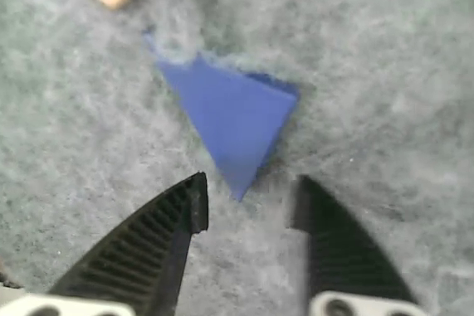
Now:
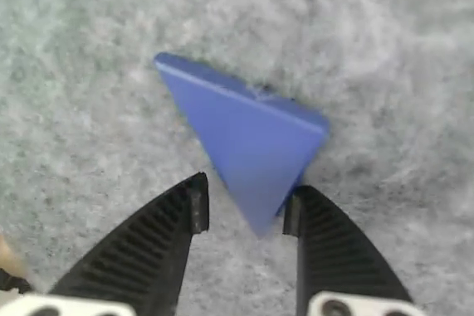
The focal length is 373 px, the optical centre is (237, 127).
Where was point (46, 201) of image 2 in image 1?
[6, 202]
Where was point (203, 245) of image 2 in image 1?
hidden
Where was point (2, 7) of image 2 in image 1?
out of view
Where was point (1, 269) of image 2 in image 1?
out of view
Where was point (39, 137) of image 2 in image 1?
out of view
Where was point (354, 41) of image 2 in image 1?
[204, 49]
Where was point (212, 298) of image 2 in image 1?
hidden
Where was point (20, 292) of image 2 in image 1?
[4, 285]
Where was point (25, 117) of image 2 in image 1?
out of view
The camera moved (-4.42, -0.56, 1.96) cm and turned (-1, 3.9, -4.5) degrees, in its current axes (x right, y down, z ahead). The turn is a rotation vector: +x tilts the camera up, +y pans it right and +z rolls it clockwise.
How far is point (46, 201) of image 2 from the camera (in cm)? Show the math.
Match in image 1: (6, 202)
Lens distortion: small
With the camera's turn undone = (6, 202) rotated by (1, -3.9, 4.5) degrees = (-35, 178)
Parallax in x = -35 - 46 = -81 px
Pixels from centre = -35 - 237 = -272 px
Depth = (focal length * move right - pixels from centre * move ahead) / parallax = (373 * (-4.42) - (-272) * 1.96) / (-81) = (-1648.66 - (-533.12)) / (-81) = -1115.54 / (-81) = 13.8 cm
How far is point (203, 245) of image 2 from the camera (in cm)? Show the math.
Match in image 1: hidden, so can't triangulate
Depth ≈ 13.9 cm
